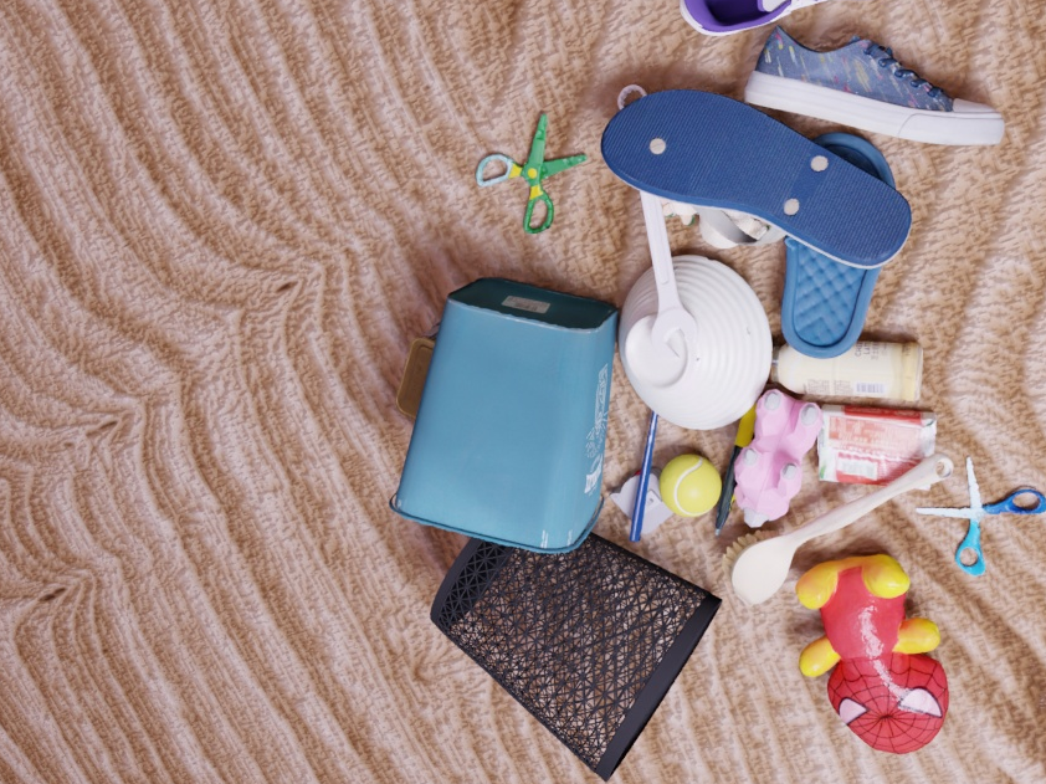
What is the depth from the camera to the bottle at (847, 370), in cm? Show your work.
Opposite edges: (772, 365), (922, 372)
Real span across the view ≈ 14.7 cm
Span in pixels = √((922 − 772)² + (372 − 365)²) = 150 px
Focal length ≈ 1140 px
Depth = focal length × real span ÷ span in pixels = 1140 × 14.7 ÷ 150 = 111.7 cm
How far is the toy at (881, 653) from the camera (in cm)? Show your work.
Opposite edges: (876, 553), (876, 750)
Real span across the view ≈ 20.2 cm
Span in pixels = 750 − 553 = 197 px
Depth = focal length × real span ÷ span in pixels = 1140 × 20.2 ÷ 197 = 116.9 cm
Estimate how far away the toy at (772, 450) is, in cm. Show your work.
Opposite edges: (797, 399), (751, 527)
Real span across the view ≈ 13.6 cm
Span in pixels = √((797 − 751)² + (527 − 399)²) = 136 px
Depth = focal length × real span ÷ span in pixels = 1140 × 13.6 ÷ 136 = 114.0 cm
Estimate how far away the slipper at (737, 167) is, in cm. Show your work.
Opposite edges: (609, 120), (911, 224)
Real span across the view ≈ 29.2 cm
Span in pixels = √((911 − 609)² + (224 − 120)²) = 319 px
Depth = focal length × real span ÷ span in pixels = 1140 × 29.2 ÷ 319 = 104.4 cm
